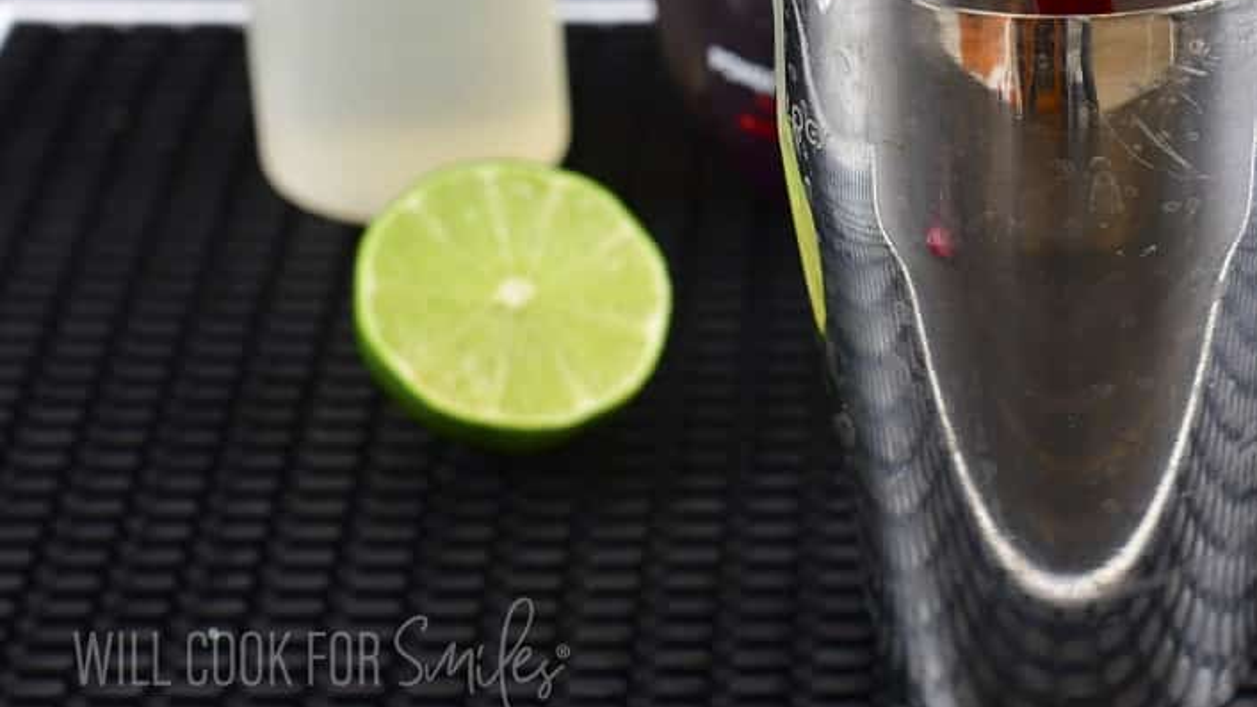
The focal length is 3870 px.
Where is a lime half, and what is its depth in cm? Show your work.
Position in the image: (510, 303)
Edges: (355, 285), (666, 319)
Apparent span = sqrt((666 - 355)^2 + (319 - 285)^2) = 313 px
Physical span ≈ 5.3 cm
Distance from the camera = focal length * physical span / apparent span = 3870 * 5.3 / 313 = 65.5 cm
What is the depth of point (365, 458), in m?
0.647
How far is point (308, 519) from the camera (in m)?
0.631
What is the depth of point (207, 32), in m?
0.792
